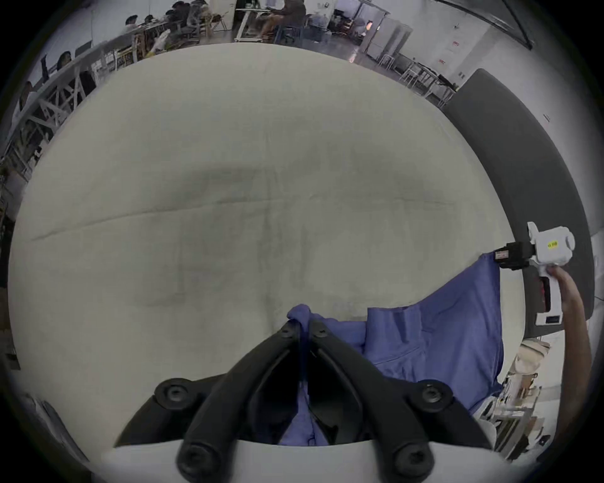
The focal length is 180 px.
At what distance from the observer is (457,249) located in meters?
0.25

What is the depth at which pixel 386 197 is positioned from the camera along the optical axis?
23.7 cm

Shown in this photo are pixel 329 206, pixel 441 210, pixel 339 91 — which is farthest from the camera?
pixel 339 91

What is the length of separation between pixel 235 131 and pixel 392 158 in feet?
0.86

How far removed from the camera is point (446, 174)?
0.33 meters

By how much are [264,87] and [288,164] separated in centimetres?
23.3

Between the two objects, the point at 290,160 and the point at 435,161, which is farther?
the point at 435,161

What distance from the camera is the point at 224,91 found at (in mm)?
241

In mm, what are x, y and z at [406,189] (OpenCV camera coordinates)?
(173, -87, 256)

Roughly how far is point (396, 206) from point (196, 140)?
0.30 m

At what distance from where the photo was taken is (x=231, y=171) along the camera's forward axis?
0.19m

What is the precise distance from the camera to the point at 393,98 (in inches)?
17.25

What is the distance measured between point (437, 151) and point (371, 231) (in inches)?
16.37

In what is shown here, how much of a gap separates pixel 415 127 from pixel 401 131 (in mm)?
121

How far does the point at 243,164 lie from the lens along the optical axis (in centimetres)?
19.8

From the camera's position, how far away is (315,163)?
0.725 ft

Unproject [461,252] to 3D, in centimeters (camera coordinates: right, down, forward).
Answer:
(29.9, 2.0, 25.1)

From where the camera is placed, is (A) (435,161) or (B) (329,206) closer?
(B) (329,206)

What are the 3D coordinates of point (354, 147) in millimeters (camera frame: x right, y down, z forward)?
(83, -151, 254)

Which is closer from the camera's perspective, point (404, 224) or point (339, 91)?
point (404, 224)

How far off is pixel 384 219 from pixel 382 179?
0.07 meters

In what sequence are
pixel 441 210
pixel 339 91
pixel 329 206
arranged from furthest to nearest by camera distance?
pixel 339 91 > pixel 441 210 > pixel 329 206

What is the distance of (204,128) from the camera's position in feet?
0.66
